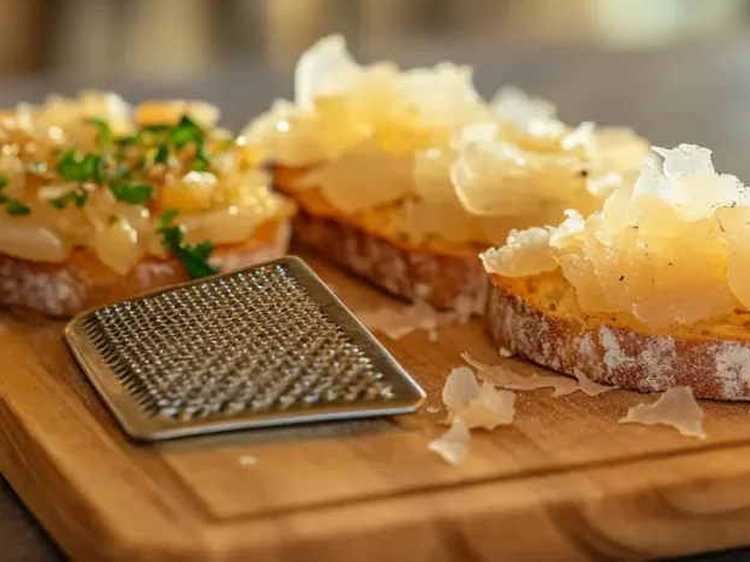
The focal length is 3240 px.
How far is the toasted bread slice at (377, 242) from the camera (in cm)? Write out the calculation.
Edges: (275, 186), (486, 280)
Actual span: about 5.6 cm
Span in the image = sqrt((486 - 275)^2 + (280 - 186)^2) = 231 px
Depth = focal length * actual span / span in the image = 3240 * 5.6 / 231 = 78.5 cm
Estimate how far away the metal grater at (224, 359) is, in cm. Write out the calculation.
Edges: (65, 330), (425, 397)
Actual span: about 7.8 cm
Span in the image = sqrt((425 - 65)^2 + (397 - 330)^2) = 366 px
Depth = focal length * actual span / span in the image = 3240 * 7.8 / 366 = 69.0 cm
